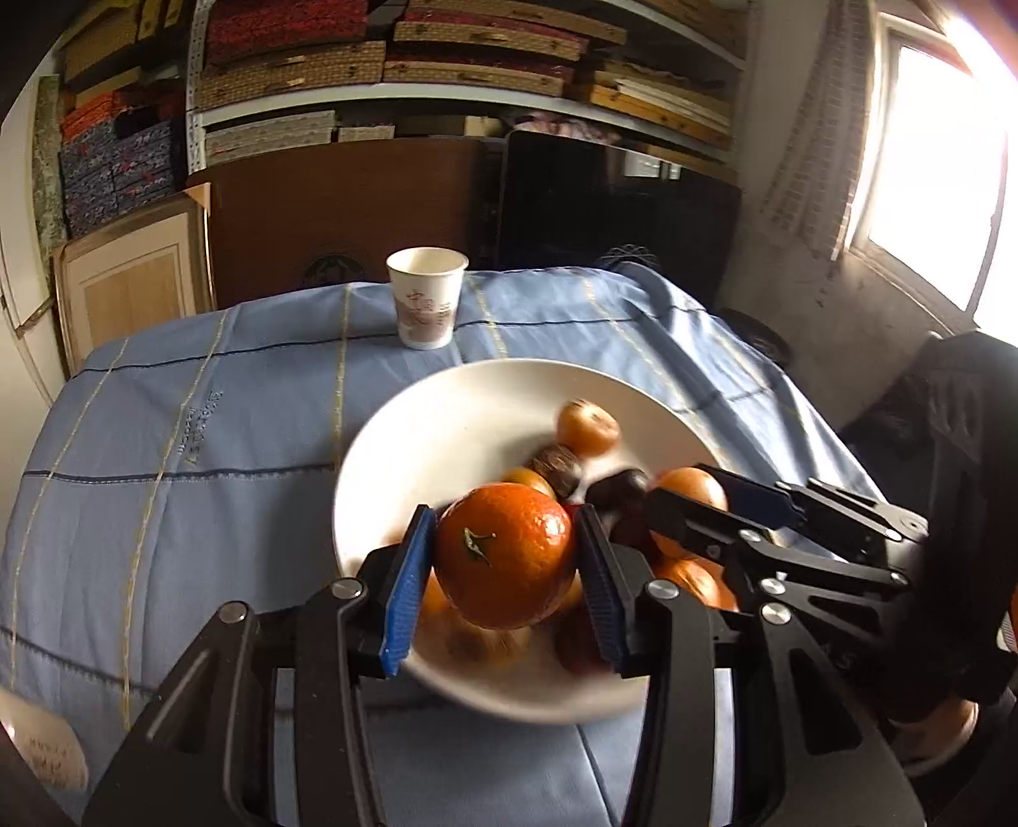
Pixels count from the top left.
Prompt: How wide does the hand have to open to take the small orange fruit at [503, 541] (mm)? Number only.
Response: 40

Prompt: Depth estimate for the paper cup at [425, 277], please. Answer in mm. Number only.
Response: 310

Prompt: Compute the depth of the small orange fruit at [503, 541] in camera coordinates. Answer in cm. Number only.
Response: 10.0

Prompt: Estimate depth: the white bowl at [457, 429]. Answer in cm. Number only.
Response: 28.0

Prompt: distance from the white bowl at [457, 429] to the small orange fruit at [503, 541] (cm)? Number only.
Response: 18.5

